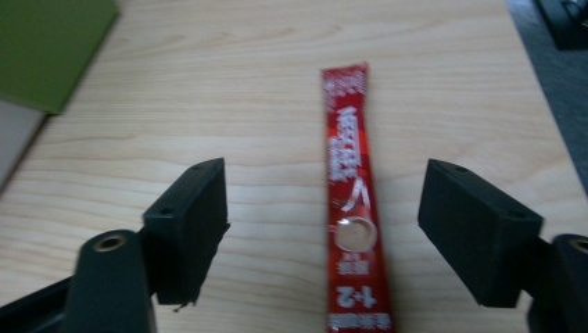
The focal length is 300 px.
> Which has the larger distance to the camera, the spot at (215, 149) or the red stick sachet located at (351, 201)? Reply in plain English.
Seen from the camera, of the spot at (215, 149) and the red stick sachet located at (351, 201) the further one is the spot at (215, 149).
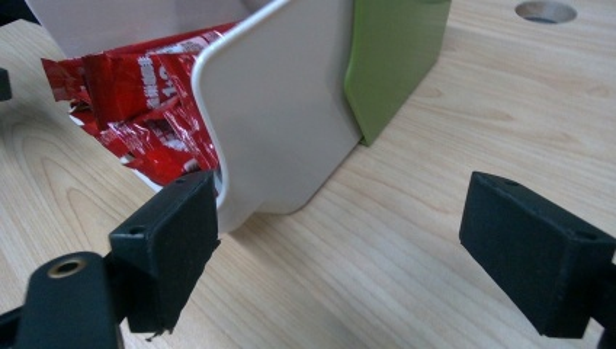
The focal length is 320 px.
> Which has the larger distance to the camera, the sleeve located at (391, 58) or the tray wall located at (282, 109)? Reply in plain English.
Seen from the camera, of the sleeve located at (391, 58) and the tray wall located at (282, 109) the further one is the sleeve.
